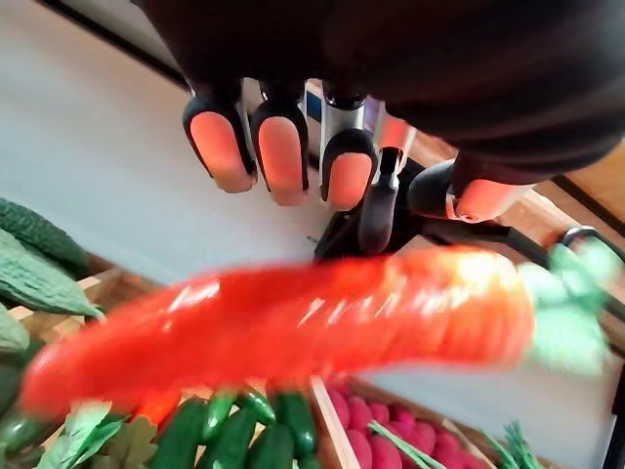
farther from viewpoint the surface at 186,437 vs the surface at 499,185 = the surface at 186,437
3D distance between the surface at 470,358 and the surface at 186,437 = 267 millimeters
farther item, the surface at 158,320 vs the surface at 271,56 = the surface at 158,320
distance from camera to the surface at 368,105 = 111 millimeters
the surface at 158,320 → the surface at 271,56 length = 94 millimeters
the surface at 470,358 depth value = 109 millimeters
lens-to-surface at 385,315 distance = 102 millimeters
